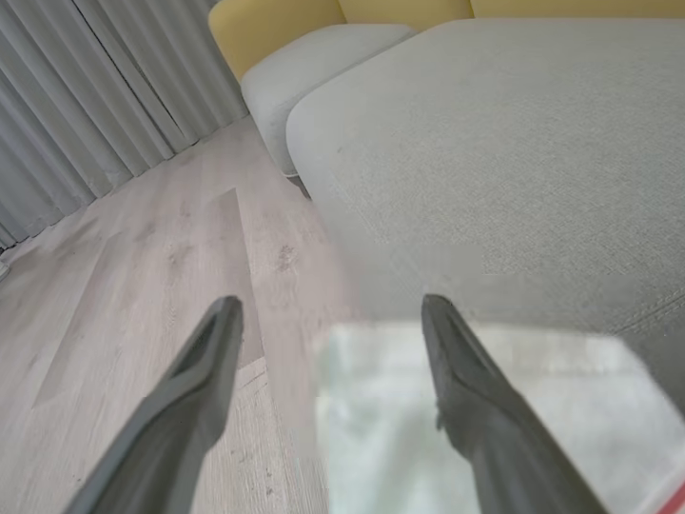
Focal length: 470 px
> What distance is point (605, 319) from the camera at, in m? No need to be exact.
The depth is 0.34 meters.
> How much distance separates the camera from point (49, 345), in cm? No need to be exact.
The camera is 154 centimeters from point (49, 345).
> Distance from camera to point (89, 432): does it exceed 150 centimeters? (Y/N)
N
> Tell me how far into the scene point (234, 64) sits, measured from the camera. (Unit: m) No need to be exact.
The camera is 2.36 meters from point (234, 64).
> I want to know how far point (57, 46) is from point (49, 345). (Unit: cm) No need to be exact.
~210 centimeters
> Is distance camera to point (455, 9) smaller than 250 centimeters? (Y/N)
Y
